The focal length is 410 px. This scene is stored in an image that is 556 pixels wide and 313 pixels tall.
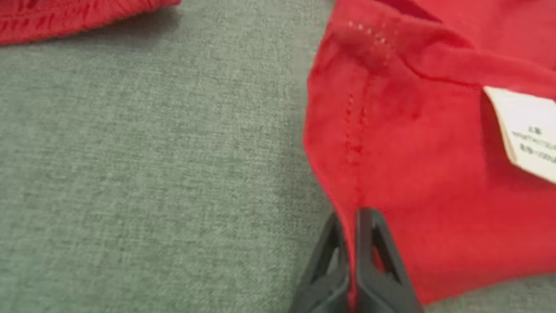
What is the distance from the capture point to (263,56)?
0.163 metres

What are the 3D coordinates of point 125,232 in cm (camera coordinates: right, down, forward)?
(-3.8, 2.0, 11.0)

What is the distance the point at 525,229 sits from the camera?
0.386 ft

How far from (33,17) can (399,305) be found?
15.0 cm

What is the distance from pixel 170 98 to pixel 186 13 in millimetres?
53

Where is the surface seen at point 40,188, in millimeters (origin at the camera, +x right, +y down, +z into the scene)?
(-62, 8, 117)

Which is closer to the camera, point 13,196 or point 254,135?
point 13,196

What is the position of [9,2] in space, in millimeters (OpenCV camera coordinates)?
(-89, -51, 152)

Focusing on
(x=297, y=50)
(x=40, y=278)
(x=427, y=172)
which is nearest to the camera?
(x=40, y=278)

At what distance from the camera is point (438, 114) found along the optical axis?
0.134m

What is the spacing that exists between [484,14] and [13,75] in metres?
0.193

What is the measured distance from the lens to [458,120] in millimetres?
133

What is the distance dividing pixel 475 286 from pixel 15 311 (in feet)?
0.374

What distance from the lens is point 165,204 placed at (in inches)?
4.58

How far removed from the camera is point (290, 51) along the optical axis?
0.168 metres

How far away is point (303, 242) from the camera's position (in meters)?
0.112

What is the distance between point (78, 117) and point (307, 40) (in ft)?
0.296

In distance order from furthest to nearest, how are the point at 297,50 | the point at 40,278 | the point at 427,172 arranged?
the point at 297,50 > the point at 427,172 > the point at 40,278

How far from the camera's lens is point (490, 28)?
0.187 meters

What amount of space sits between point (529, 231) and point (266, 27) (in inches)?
5.04

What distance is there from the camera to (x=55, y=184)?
118mm

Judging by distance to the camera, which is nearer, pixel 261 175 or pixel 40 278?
pixel 40 278
